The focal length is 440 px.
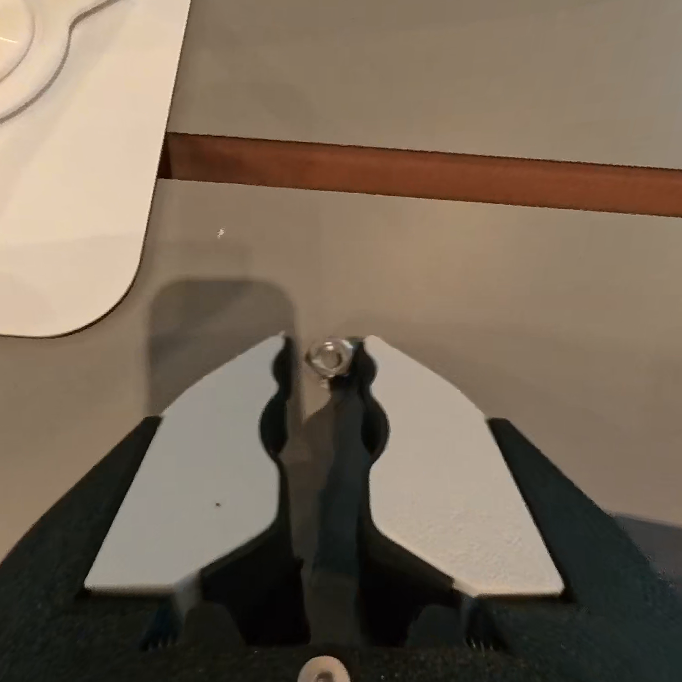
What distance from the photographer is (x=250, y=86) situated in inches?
7.15

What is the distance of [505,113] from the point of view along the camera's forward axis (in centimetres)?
18.1

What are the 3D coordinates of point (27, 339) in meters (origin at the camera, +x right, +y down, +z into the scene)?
(-0.105, 0.000, 0.144)

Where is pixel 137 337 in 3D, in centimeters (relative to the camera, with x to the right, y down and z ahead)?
(-6.8, -0.1, 14.6)

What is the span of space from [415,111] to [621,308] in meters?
0.105

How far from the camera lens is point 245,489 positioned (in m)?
0.074

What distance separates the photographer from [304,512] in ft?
0.426

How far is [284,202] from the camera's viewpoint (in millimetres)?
165

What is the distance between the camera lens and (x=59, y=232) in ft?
0.503

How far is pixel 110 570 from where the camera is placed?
0.197 feet

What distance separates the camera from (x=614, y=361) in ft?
0.492

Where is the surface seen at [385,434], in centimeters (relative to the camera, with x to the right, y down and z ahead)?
(0.9, 1.9, 9.0)

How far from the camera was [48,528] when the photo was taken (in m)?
0.066
